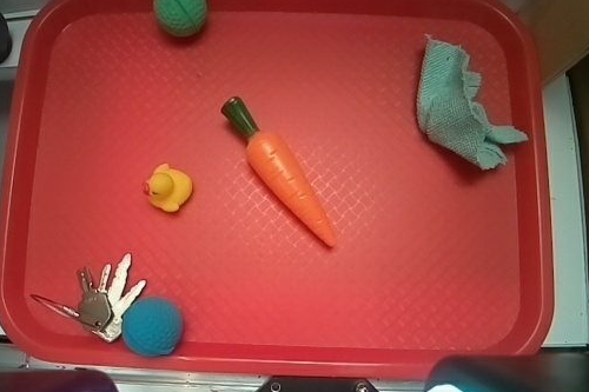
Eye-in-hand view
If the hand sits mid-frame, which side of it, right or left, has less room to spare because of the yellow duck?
left
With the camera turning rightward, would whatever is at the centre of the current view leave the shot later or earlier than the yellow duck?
later
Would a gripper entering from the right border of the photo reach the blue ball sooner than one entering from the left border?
no
